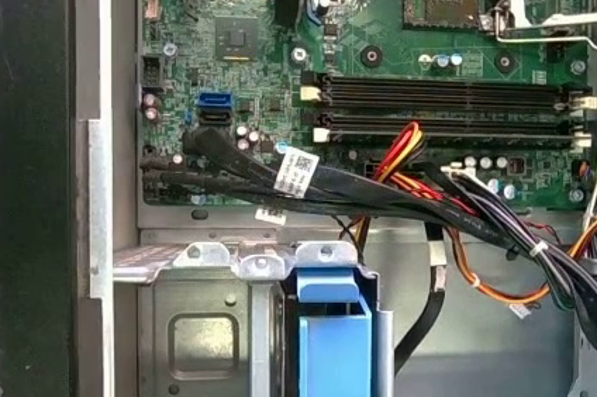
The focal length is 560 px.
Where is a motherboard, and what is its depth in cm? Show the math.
Location: (316, 20)
Endpoints: (141, 41), (586, 46)
Apparent size = sqrt((586 - 141)^2 + (46 - 41)^2) = 445 px
True size: about 24.2 cm
Depth = focal length * true size / apparent size = 560 * 24.2 / 445 = 30.5 cm
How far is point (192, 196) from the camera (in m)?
0.292
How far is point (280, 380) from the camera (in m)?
0.161
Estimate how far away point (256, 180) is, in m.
0.232
